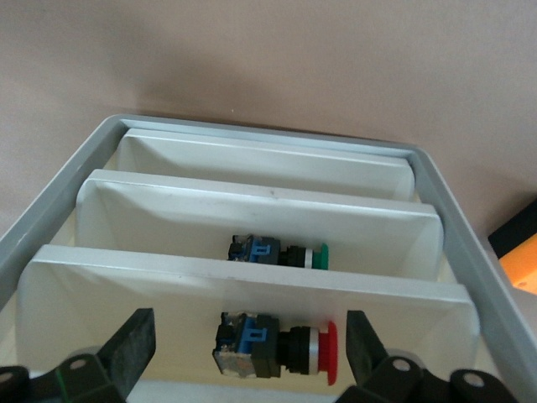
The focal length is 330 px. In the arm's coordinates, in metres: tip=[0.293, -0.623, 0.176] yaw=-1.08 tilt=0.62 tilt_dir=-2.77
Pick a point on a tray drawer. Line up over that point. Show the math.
Tray drawer: at (252, 281)
Spot straight below the gripper: (257, 281)
Gap right in the picture ≈ -0.002 m
Gap up in the picture ≈ 0.001 m
Picture right, in the arm's axes = (cos(yaw), sin(yaw)) = (cos(-1.08), sin(-1.08)) = (0.471, -0.882)
Picture up, in the arm's axes = (-sin(yaw), cos(yaw)) = (0.882, 0.471)
Move = gap right × picture right + gap up × picture up = -0.002 × (0.471, -0.882) + 0.001 × (0.882, 0.471) = (0.000, 0.002) m
Goal = tip + move = (0.293, -0.623) + (0.000, 0.002) = (0.293, -0.621) m
Length of the move = √(0.000² + 0.002²) = 0.002 m
Lined up to begin with (within 0.02 m)? 0.002 < 0.02, so yes
